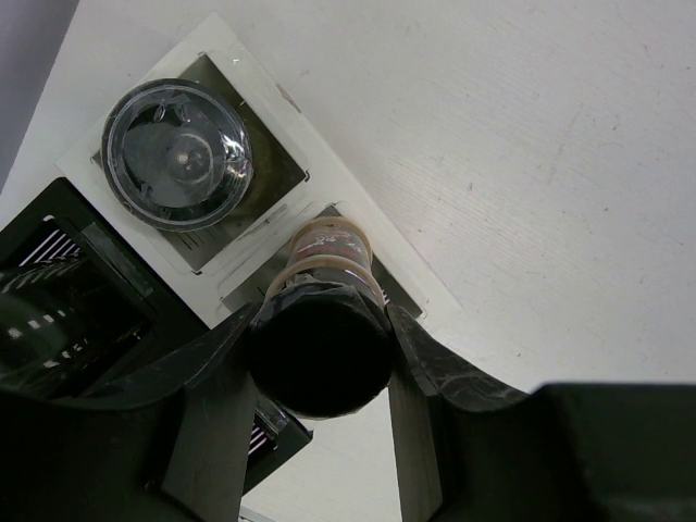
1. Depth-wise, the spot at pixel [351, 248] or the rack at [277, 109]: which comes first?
The spot at pixel [351, 248]
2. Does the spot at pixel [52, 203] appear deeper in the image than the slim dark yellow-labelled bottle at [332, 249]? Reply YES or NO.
YES
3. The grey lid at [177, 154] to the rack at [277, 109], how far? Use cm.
Approximately 5.3 centimeters
